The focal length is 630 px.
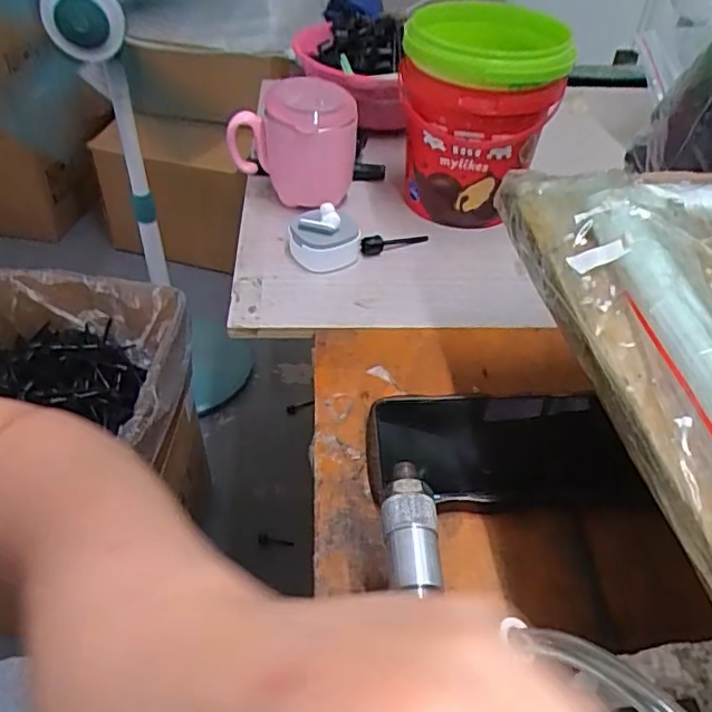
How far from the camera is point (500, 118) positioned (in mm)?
495

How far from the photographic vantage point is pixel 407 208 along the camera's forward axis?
0.594 metres

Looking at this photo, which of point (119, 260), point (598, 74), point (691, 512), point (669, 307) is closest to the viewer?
point (691, 512)

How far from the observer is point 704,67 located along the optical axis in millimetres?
409

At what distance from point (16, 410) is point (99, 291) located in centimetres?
71.4

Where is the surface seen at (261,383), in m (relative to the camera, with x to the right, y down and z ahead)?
(-0.210, 0.061, 1.407)

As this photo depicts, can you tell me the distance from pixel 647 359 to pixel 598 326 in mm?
28

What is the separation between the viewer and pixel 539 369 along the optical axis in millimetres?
422

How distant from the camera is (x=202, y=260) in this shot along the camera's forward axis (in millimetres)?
1676

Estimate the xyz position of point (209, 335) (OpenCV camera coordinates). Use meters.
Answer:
(-0.313, -0.044, 1.346)

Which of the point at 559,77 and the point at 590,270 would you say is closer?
the point at 590,270

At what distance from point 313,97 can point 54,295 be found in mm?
613

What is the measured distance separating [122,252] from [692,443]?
1758 millimetres

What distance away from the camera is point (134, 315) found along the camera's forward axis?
0.941 meters

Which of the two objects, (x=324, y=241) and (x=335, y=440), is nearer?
(x=335, y=440)

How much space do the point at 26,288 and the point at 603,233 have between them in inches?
35.39

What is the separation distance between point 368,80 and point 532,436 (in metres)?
0.392

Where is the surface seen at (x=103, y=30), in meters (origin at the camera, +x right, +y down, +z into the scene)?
(-0.340, -0.438, 0.848)

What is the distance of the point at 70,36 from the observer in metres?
0.865

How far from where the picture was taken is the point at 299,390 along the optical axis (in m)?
1.408

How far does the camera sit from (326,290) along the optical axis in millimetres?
502

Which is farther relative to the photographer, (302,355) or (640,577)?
(302,355)

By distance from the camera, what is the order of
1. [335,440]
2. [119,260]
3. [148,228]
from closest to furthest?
[335,440], [148,228], [119,260]
